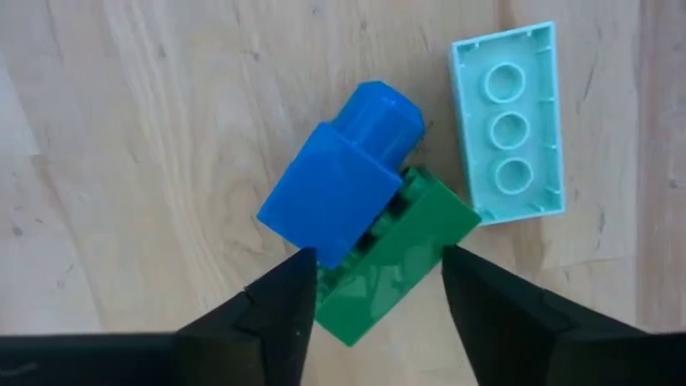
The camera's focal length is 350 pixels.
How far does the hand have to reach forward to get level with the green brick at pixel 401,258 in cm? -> The axial distance from the jaws to the green brick at pixel 401,258 is 0.7 centimeters.
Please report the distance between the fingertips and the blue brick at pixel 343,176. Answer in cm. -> The blue brick at pixel 343,176 sits 2.8 centimeters from the gripper's fingertips.
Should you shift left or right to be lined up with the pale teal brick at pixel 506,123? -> Relative to the end effector, the pale teal brick at pixel 506,123 falls on the right.
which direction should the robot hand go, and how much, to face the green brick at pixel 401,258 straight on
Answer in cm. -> The sideways and vertical offset from the gripper's axis to the green brick at pixel 401,258 is 0.9 centimeters right and 0.5 centimeters down.
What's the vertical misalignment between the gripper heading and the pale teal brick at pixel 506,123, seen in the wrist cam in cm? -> Looking through the wrist camera, the vertical separation between the gripper's forward line and the pale teal brick at pixel 506,123 is 3.9 centimeters up.
